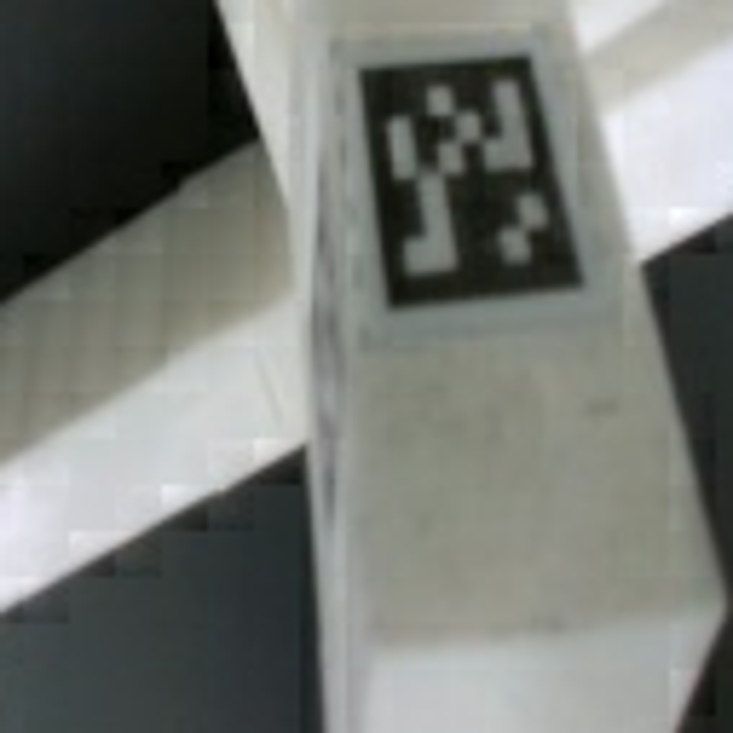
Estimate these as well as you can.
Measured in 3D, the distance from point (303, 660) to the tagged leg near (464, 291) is 0.171 m.
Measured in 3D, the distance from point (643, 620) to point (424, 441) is 0.020 m.
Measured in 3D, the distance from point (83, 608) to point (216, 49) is 0.104 m.
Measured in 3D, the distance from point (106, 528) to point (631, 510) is 0.123 m.
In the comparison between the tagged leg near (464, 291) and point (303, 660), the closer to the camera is the tagged leg near (464, 291).
